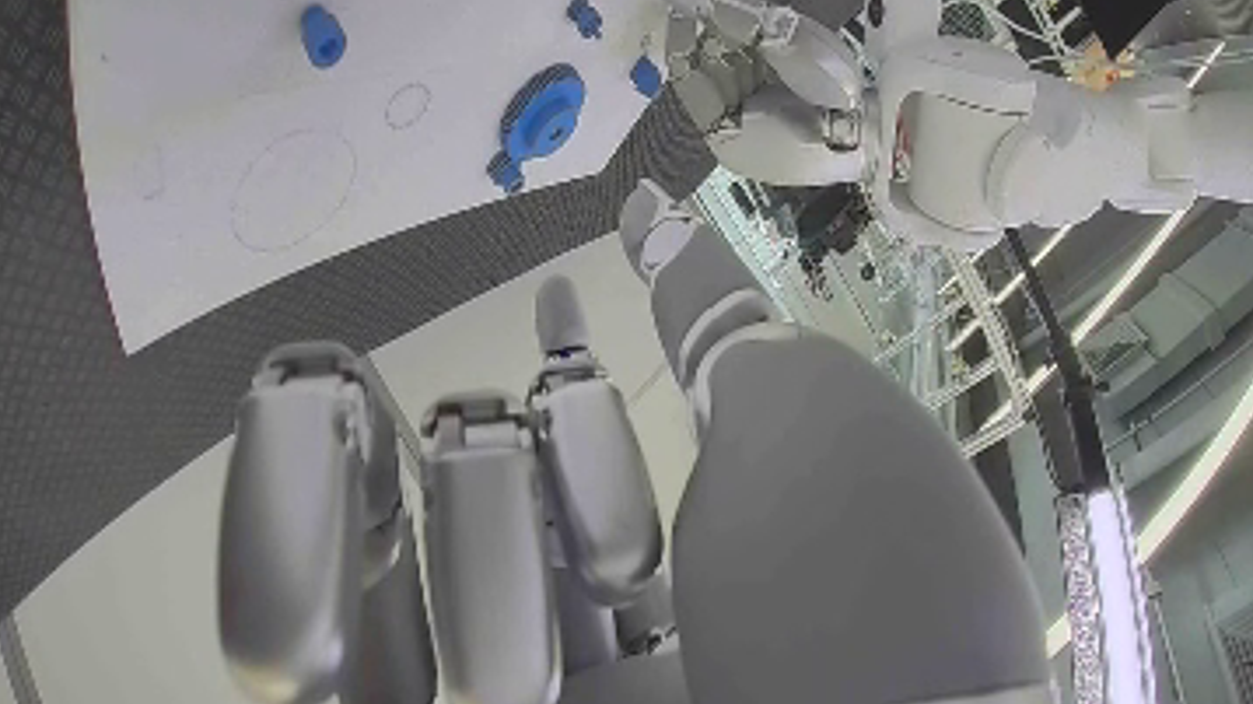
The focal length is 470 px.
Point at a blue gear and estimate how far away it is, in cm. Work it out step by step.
Position in the image: (540, 117)
Edges: (488, 174), (579, 77)
Size in the image = √((579 - 488)² + (174 - 77)²) = 133 px
Real size ≈ 7.8 cm
Depth = focal length · real size / size in the image = 470 · 7.8 / 133 = 27.6 cm
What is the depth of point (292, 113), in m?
0.14
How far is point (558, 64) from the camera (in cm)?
25.9
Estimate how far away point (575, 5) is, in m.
0.22
